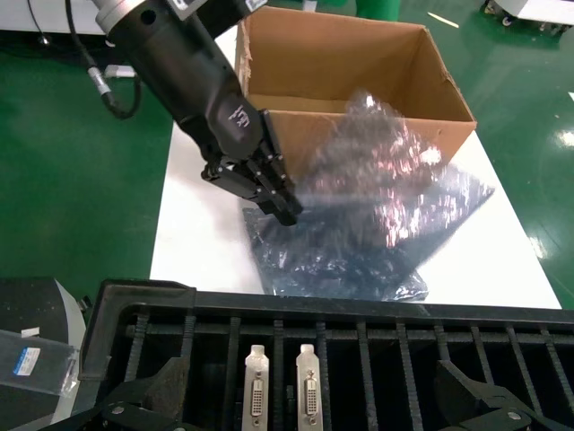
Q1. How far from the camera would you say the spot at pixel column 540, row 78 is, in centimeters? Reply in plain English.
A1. The spot at pixel column 540, row 78 appears at a camera distance of 234.5 cm.

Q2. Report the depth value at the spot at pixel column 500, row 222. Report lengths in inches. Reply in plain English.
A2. The estimated depth of the spot at pixel column 500, row 222 from the camera is 23.4 in.

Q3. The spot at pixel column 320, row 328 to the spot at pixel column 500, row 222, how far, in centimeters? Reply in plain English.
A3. Measured in 3D, the distance from the spot at pixel column 320, row 328 to the spot at pixel column 500, row 222 is 44.1 cm.

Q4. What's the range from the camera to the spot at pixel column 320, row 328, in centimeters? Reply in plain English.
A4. The spot at pixel column 320, row 328 lies at roughly 32.0 cm from the camera.

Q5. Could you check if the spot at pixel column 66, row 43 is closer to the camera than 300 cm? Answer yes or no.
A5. Yes.

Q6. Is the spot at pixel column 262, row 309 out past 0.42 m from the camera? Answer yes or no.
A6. No.

